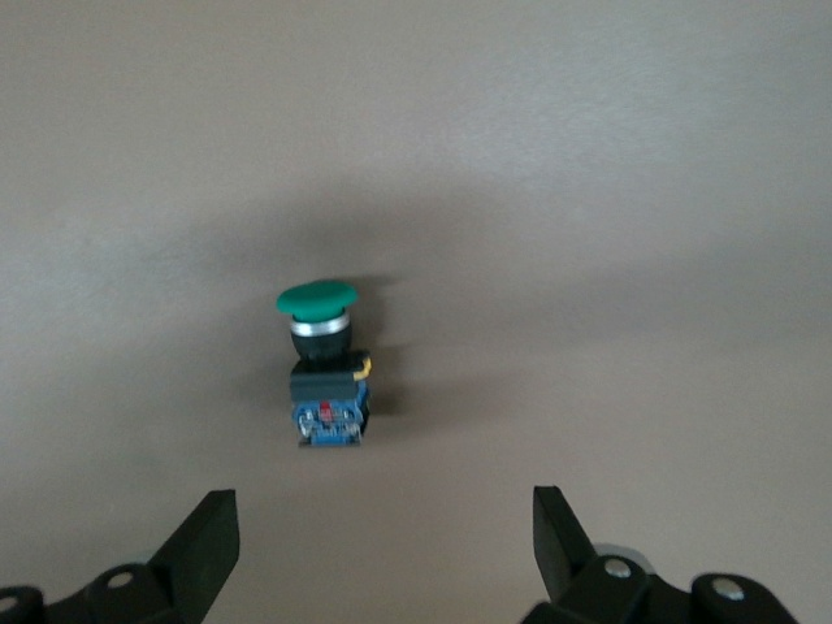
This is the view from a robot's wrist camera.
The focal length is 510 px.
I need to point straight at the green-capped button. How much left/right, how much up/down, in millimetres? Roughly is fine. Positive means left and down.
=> [+40, -55]
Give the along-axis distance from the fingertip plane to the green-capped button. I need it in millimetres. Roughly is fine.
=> 95
